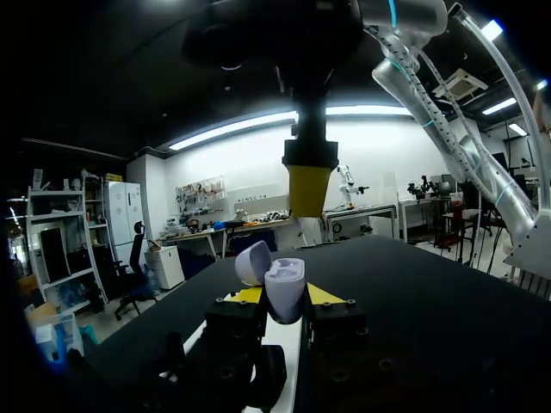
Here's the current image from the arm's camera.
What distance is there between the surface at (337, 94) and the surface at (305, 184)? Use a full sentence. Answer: The surface at (337, 94) and the surface at (305, 184) are 3.43 metres apart.
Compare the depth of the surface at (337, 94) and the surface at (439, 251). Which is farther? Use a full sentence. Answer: From the camera's viewpoint, the farther of the surface at (337, 94) and the surface at (439, 251) is the surface at (337, 94).
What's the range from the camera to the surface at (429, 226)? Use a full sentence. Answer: From the lens, the surface at (429, 226) is about 2.86 metres away.
